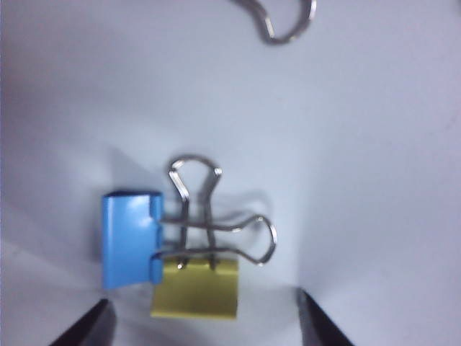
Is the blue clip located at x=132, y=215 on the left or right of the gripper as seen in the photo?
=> My answer: left.
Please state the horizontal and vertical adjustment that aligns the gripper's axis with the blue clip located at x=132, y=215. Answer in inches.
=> Move the gripper 0.8 inches to the left and 1.0 inches up.
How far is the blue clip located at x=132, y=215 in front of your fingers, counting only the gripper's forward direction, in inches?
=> Still 0.3 inches.
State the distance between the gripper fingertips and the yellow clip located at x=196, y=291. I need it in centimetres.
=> Close to 0.4 centimetres.
